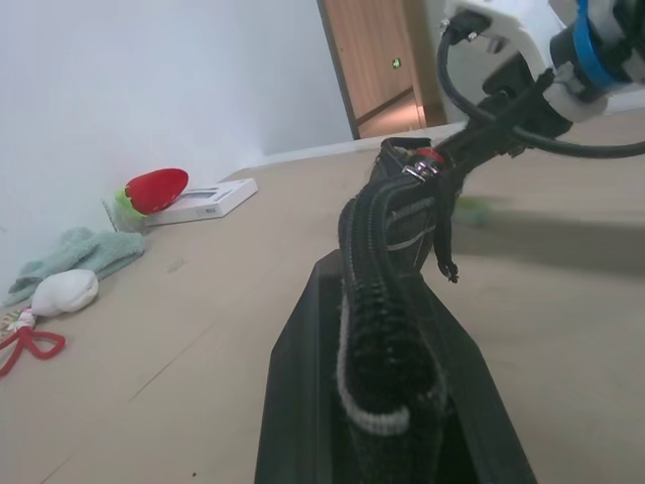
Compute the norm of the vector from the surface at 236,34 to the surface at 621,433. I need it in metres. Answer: I get 0.930 metres.
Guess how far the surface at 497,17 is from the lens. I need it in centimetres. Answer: I'd say 21.7 centimetres.
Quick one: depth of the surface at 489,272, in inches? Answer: Somewhere near 10.3 inches.
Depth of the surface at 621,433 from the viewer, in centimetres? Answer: The surface at 621,433 sits about 14.6 centimetres away.
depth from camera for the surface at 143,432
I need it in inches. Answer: 9.1 inches, roughly.
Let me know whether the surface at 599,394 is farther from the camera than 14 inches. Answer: No.
